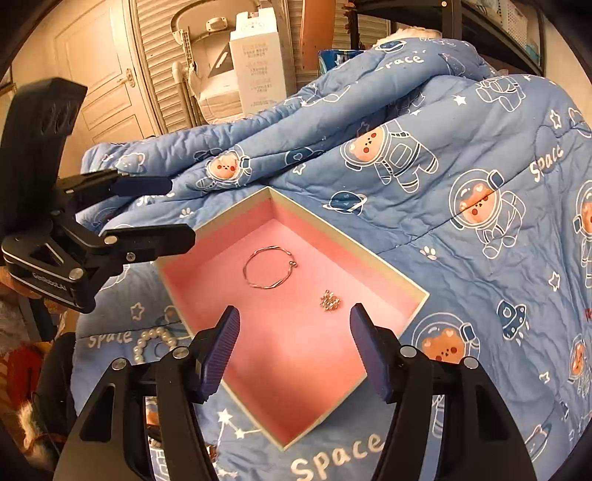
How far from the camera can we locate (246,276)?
9.03 inches

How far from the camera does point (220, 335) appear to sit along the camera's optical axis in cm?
8.7

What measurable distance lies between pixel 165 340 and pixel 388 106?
0.401 m

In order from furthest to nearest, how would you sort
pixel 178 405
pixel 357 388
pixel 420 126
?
1. pixel 420 126
2. pixel 357 388
3. pixel 178 405

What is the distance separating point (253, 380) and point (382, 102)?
1.111 feet

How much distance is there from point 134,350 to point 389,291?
0.255 m

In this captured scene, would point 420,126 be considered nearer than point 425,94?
Yes

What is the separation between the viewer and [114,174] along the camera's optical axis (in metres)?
0.139

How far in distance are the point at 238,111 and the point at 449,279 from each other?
114.5 cm

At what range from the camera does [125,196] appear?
0.492ft

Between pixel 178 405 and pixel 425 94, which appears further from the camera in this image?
pixel 425 94

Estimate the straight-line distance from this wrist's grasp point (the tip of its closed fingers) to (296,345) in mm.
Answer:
69

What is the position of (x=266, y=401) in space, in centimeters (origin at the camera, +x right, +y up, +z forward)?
(-2.3, -12.2, 15.1)

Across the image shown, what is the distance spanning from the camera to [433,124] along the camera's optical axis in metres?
0.176

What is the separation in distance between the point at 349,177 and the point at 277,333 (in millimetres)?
194

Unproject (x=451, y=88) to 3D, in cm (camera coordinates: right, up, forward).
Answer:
(20.1, 20.8, 18.5)

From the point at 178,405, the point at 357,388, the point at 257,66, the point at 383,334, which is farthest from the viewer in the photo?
the point at 257,66

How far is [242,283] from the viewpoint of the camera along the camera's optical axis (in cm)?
22.5

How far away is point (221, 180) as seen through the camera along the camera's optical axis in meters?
0.300

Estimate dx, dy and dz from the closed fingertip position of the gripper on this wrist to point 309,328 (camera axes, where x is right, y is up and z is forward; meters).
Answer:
(0.011, -0.032, 0.062)

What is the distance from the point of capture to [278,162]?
291 mm

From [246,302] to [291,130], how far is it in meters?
0.215

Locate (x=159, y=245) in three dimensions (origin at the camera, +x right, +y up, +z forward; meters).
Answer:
(-0.070, 0.002, 0.103)

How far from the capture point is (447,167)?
0.631ft

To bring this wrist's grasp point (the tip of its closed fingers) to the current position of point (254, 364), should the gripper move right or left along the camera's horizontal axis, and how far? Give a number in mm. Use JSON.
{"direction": "left", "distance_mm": 36}

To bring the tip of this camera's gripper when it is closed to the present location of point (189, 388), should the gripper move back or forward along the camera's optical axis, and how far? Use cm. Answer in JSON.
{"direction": "back", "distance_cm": 7.0}

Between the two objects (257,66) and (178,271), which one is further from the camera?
(257,66)
